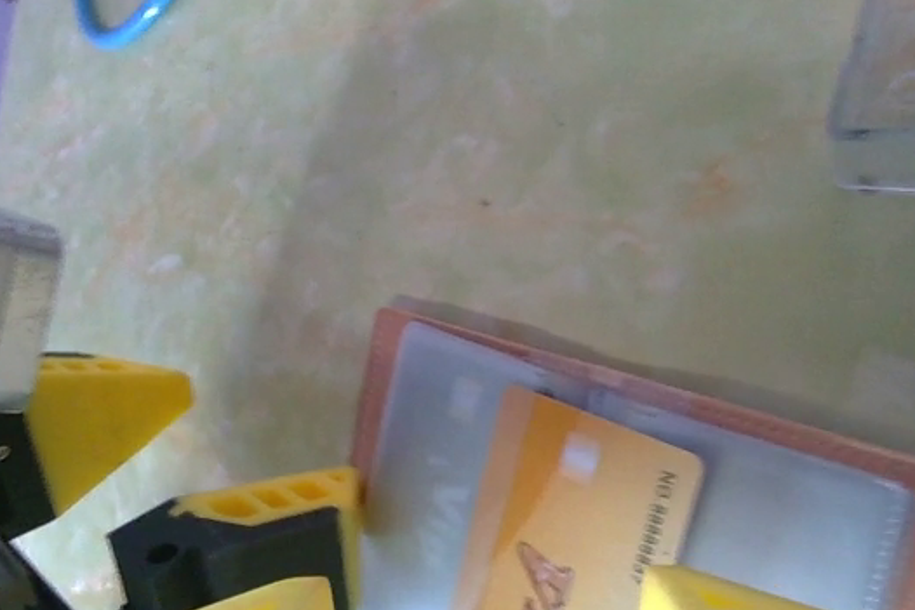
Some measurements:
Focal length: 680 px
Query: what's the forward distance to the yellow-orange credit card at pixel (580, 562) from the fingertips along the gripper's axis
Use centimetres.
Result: 6 cm
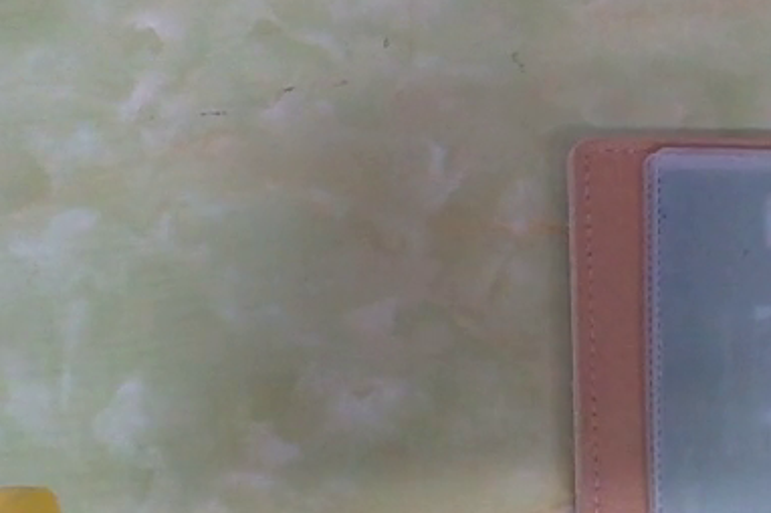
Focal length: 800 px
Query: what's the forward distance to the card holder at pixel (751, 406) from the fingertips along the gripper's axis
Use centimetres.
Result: 6 cm
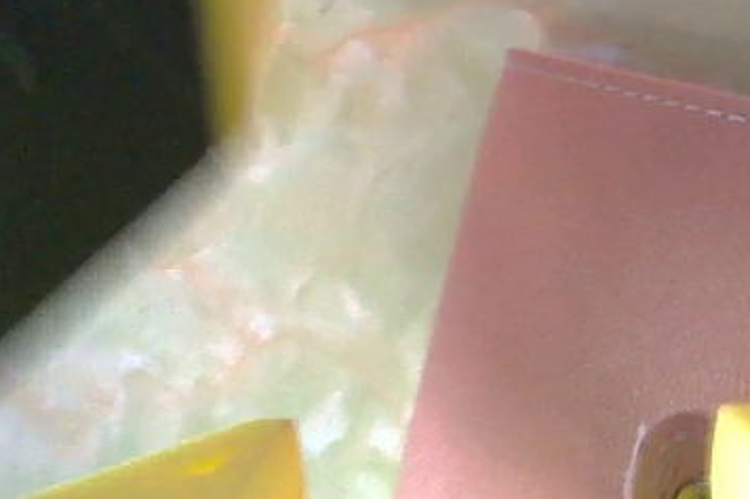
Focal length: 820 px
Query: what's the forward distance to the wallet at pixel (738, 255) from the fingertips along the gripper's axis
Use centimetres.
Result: 2 cm
